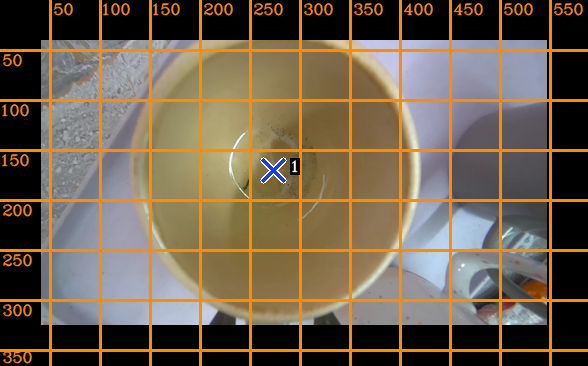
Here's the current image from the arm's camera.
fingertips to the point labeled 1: 7.2 cm
